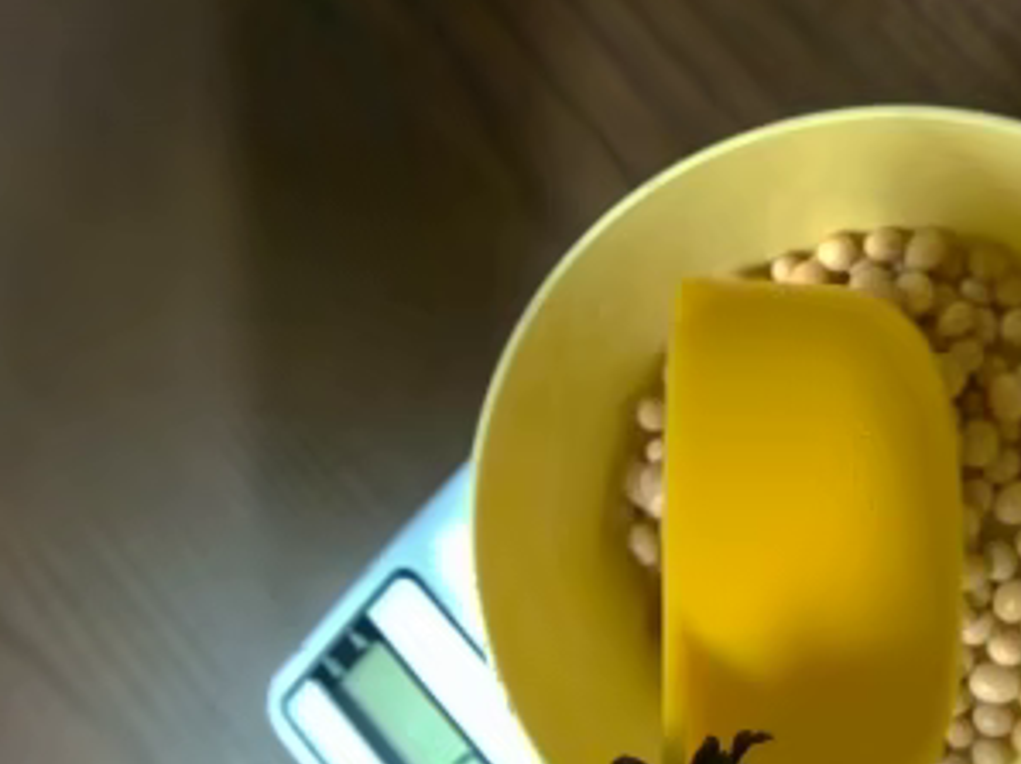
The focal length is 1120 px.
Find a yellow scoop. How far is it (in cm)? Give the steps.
Position in the image: (810, 477)
Endpoints: (667, 549), (962, 555)
Size in pixels = √((962 − 667)² + (555 − 549)²) = 295 px
Actual size ≈ 3.4 cm
Depth = focal length × actual size ÷ size in pixels = 1120 × 3.4 ÷ 295 = 12.9 cm
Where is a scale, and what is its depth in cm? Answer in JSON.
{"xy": [399, 731], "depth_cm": 25.2}
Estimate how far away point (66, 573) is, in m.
0.298
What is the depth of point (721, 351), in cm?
12.5
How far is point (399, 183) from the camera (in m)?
0.257
